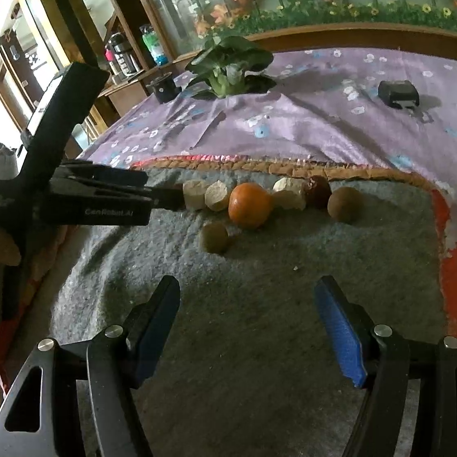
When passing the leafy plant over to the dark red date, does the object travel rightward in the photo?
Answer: Yes.
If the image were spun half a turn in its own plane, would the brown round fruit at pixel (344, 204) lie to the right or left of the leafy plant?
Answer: Left.
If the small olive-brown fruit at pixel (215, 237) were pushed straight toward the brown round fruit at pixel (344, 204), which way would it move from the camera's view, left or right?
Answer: Right.
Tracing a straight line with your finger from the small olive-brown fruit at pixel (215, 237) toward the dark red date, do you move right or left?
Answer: Right.
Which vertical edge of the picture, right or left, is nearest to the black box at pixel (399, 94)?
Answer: Right.
